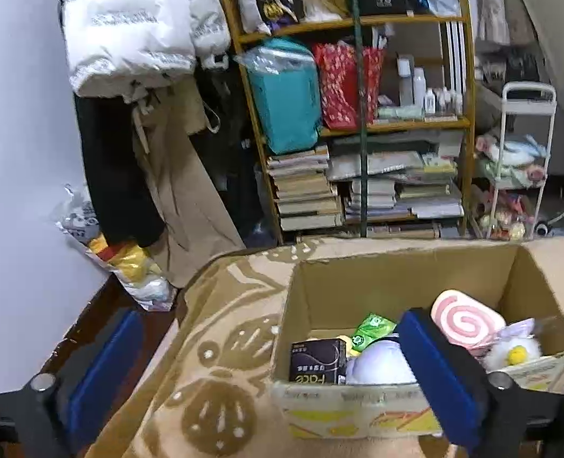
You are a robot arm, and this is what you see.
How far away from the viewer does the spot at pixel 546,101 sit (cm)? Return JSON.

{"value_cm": 65.3}

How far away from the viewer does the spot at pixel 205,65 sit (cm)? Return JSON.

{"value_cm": 79.6}

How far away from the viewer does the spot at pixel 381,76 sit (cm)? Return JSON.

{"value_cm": 95.8}

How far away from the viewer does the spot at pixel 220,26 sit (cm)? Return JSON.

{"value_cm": 74.2}

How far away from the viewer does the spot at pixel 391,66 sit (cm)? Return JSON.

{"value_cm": 92.8}

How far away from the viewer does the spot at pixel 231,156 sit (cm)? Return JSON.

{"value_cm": 110.2}

